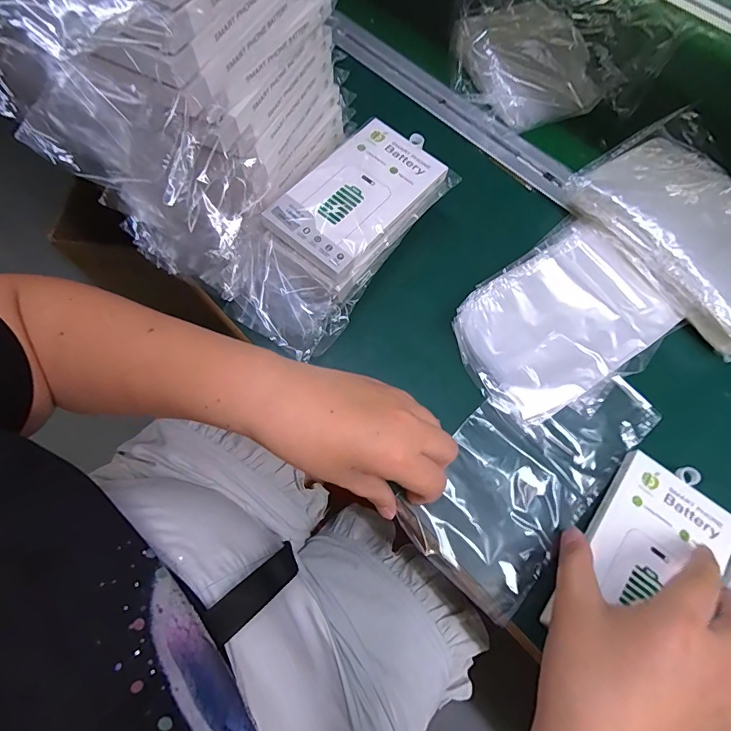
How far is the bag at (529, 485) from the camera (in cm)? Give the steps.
Edge pixels: (621, 378), (448, 580)
Actual size ~ 18.8 cm
Size in the image = sqrt((621 - 448)**2 + (580 - 378)**2) = 266 px
Focal length ~ 420 px
Distance from the camera = focal length * actual size / size in the image = 420 * 18.8 / 266 = 29.7 cm
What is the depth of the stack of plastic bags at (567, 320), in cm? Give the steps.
Edge pixels: (491, 403), (653, 278)
Actual size ~ 16.4 cm
Size in the image = sqrt((653 - 491)**2 + (403 - 278)**2) = 205 px
Distance from the camera = focal length * actual size / size in the image = 420 * 16.4 / 205 = 33.6 cm
